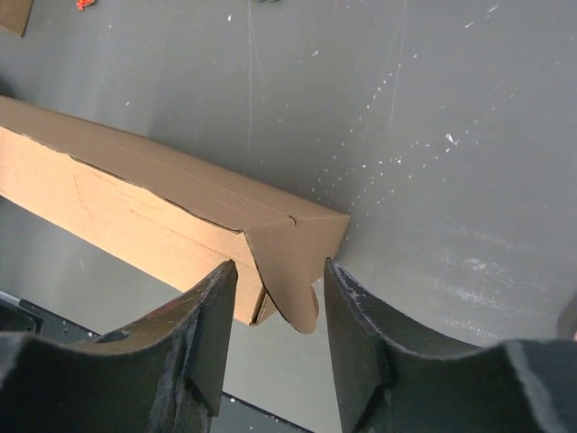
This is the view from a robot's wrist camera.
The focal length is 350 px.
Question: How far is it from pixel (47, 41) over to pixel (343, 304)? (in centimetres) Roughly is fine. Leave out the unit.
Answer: 57

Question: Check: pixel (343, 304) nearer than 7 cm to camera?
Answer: no

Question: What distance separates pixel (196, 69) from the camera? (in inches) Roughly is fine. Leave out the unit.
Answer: 16

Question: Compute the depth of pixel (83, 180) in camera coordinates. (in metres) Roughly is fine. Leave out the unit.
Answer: 0.20

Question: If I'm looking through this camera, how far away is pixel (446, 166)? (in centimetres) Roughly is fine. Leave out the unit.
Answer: 32

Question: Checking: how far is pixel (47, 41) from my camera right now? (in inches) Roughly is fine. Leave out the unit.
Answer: 19

